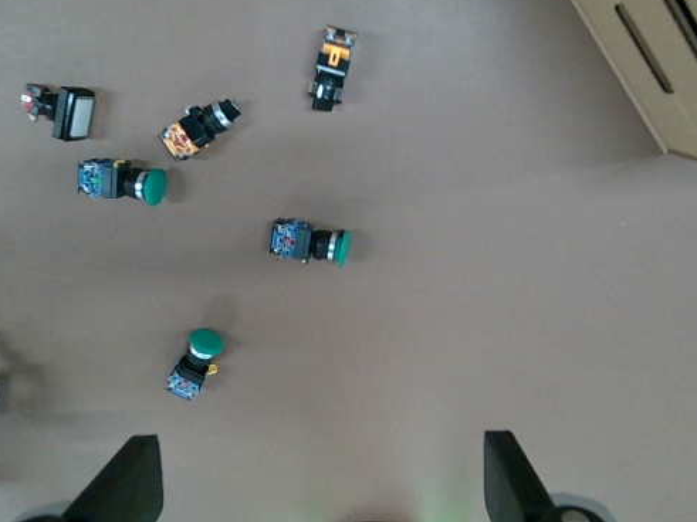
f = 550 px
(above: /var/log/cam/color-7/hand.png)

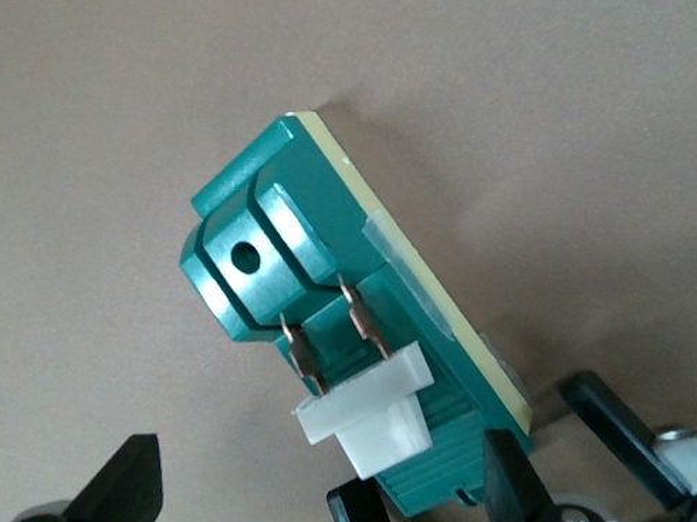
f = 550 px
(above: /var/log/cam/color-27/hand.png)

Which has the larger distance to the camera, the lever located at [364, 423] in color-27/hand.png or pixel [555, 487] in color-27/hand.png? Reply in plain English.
For the lever located at [364, 423] in color-27/hand.png versus pixel [555, 487] in color-27/hand.png, the deeper object is pixel [555, 487] in color-27/hand.png.
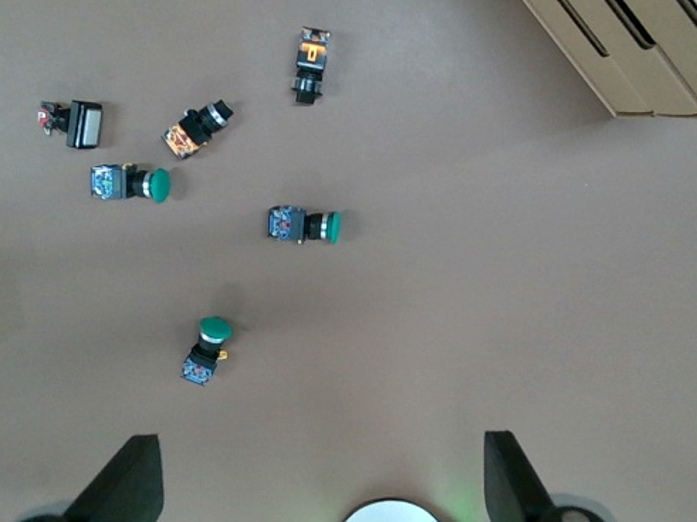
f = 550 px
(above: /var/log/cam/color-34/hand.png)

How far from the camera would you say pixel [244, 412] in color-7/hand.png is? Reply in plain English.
Pixel [244, 412] in color-7/hand.png has a depth from the camera of 66.1 centimeters.
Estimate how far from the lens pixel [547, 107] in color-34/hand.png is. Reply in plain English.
Pixel [547, 107] in color-34/hand.png appears at a camera distance of 60.3 centimeters.
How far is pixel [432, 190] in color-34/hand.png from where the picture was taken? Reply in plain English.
The range from the camera to pixel [432, 190] in color-34/hand.png is 63.0 centimeters.
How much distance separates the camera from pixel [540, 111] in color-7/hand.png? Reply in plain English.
Relative to the camera, pixel [540, 111] in color-7/hand.png sits at a depth of 53.2 centimeters.
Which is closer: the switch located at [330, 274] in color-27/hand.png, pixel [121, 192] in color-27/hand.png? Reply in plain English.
Looking at the switch located at [330, 274] in color-27/hand.png and pixel [121, 192] in color-27/hand.png, the camera sits closer to the switch located at [330, 274] in color-27/hand.png.
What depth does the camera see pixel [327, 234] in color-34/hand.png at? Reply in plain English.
Pixel [327, 234] in color-34/hand.png is at a depth of 61.5 centimeters.
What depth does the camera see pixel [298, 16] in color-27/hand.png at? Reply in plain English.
The camera depth at pixel [298, 16] in color-27/hand.png is 16.8 centimeters.
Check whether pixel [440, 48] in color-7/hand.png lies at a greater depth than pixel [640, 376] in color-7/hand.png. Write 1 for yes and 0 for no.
0
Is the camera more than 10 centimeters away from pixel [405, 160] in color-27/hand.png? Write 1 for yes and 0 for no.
1
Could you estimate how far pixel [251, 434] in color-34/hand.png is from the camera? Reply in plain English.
The estimated depth of pixel [251, 434] in color-34/hand.png from the camera is 71.6 centimeters.
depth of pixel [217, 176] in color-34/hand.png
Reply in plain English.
The camera is separated from pixel [217, 176] in color-34/hand.png by 62.7 centimeters.
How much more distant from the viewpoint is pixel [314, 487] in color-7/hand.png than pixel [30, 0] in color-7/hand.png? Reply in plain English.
The front-to-back separation from pixel [30, 0] in color-7/hand.png back to pixel [314, 487] in color-7/hand.png is 18.2 centimeters.
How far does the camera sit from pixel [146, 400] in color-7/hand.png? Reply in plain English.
The distance between the lens and pixel [146, 400] in color-7/hand.png is 66.0 centimeters.
